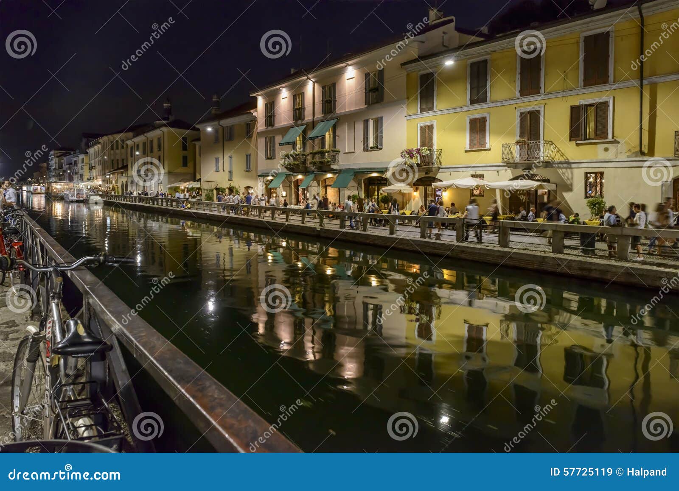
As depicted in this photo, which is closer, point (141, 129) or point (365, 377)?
point (365, 377)

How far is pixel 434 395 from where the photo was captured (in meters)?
5.93

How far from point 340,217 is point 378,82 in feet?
40.8

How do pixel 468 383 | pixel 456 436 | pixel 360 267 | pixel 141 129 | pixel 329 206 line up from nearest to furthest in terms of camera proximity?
pixel 456 436, pixel 468 383, pixel 360 267, pixel 329 206, pixel 141 129

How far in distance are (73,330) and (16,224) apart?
11.0 meters

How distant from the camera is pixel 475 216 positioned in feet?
58.0

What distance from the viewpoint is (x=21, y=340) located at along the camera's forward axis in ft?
12.2

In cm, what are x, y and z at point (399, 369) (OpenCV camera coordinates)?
(76, 157, 675)

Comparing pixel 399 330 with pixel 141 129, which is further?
pixel 141 129

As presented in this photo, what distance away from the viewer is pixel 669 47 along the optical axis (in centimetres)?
1950

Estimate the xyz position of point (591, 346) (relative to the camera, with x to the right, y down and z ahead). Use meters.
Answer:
(3.66, 1.47, 7.72)

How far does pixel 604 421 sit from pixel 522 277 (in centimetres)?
822

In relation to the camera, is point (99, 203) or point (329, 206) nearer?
point (329, 206)

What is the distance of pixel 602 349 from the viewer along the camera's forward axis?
7609mm

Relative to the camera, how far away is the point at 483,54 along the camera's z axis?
2552cm

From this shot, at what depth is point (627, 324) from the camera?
898 centimetres

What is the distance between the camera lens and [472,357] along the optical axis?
23.6 ft

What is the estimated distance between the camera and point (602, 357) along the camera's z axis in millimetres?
7242

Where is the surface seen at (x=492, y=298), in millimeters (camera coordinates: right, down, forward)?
(3129, 1092, 10898)

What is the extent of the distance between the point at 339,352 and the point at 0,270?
6315mm

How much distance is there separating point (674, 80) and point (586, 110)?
326 centimetres

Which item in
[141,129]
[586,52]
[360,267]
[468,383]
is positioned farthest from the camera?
[141,129]

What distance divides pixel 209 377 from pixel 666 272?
1146 centimetres
